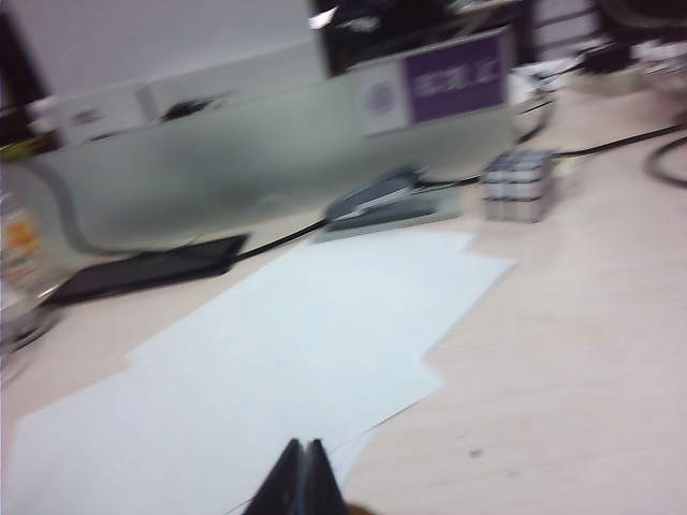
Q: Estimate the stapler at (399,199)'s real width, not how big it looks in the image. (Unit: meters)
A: 0.061 meters
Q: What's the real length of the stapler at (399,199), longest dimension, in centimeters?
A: 16.4 centimeters
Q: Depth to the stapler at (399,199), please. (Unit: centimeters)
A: 58.3 centimeters
